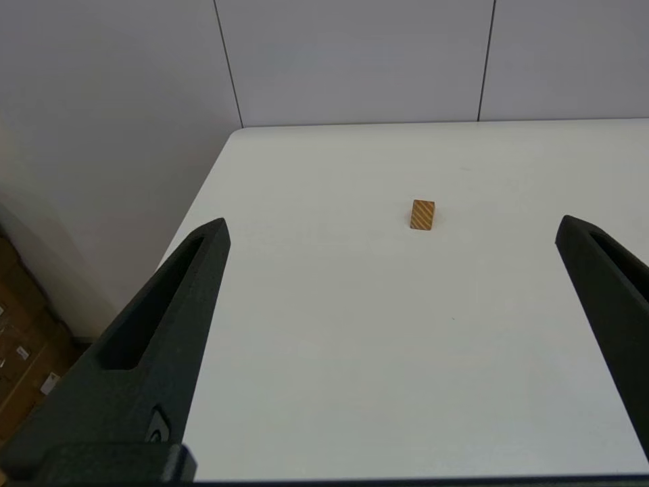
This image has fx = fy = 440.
the wedge at <423, 214> camera depth: 19.9 in
the spot at <324, 199> depth value: 22.5 in
sensor-to-spot at <519, 62> distance: 25.8 in
deeper object, the spot at <318, 214> vs the spot at <424, 74>: the spot at <424, 74>
